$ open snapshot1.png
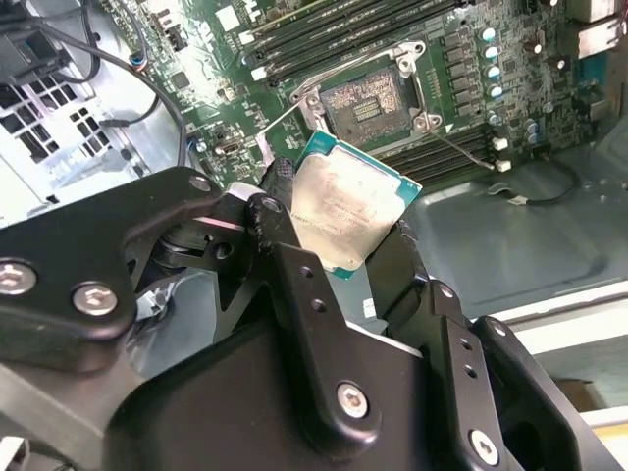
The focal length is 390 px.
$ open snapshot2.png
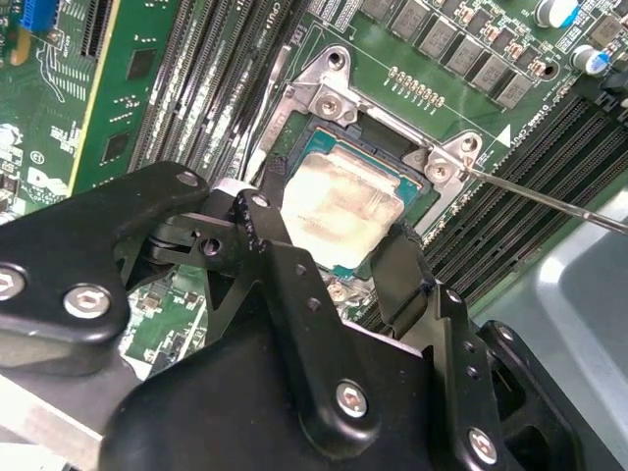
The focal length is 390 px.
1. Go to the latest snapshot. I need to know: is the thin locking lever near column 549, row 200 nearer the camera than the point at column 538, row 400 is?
nope
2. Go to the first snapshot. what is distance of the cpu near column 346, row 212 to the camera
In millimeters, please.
144 mm
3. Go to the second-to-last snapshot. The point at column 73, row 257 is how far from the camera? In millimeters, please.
65 mm
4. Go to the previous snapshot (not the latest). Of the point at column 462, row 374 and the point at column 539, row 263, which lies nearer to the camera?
the point at column 462, row 374
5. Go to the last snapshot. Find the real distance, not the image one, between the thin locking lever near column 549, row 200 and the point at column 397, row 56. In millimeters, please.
79 mm
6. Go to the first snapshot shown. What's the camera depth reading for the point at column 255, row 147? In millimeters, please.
317 mm
